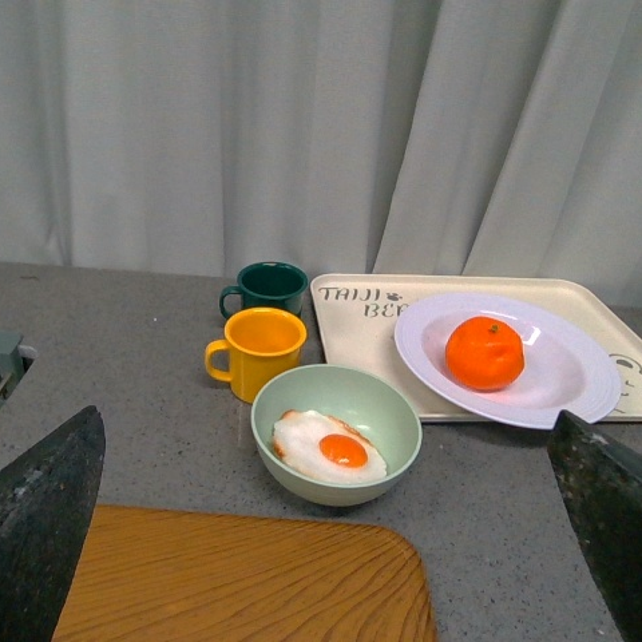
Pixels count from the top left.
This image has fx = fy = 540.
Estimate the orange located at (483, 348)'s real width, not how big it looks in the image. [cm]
7cm

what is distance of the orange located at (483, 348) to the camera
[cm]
52cm

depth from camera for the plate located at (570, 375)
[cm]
57cm

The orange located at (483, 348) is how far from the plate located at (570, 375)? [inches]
5in

